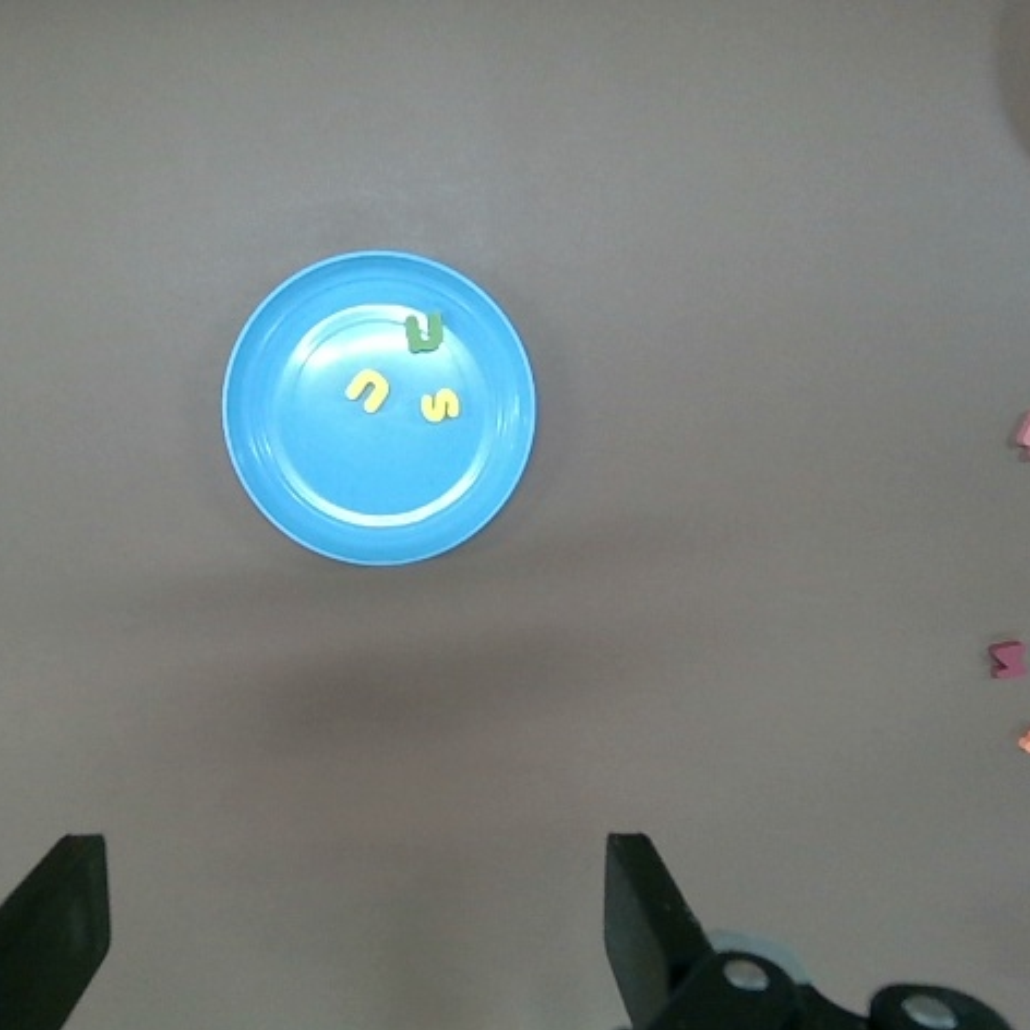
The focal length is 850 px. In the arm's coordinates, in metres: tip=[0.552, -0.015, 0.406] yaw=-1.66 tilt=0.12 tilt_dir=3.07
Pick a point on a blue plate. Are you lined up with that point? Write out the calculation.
Blue plate: at (343, 492)
Where the gripper would land: (395, 503)
Gap right in the image ~ -0.034 m
Gap up in the image ~ 0.008 m
Image right, in the arm's axes = (cos(yaw), sin(yaw)) = (cos(-1.66), sin(-1.66)) = (-0.089, -0.996)
Image up, in the arm's axes = (-sin(yaw), cos(yaw)) = (0.996, -0.089)
Move = gap right * image right + gap up * image up = -0.034 * (-0.089, -0.996) + 0.008 * (0.996, -0.089) = (0.011, 0.033) m
Goal = tip + move = (0.552, -0.015) + (0.011, 0.033) = (0.563, 0.018) m
Distance to move = sqrt(0.011**2 + 0.033**2) = 0.035 m
Lined up (within 0.02 m)? 0.035 >= 0.02, so no
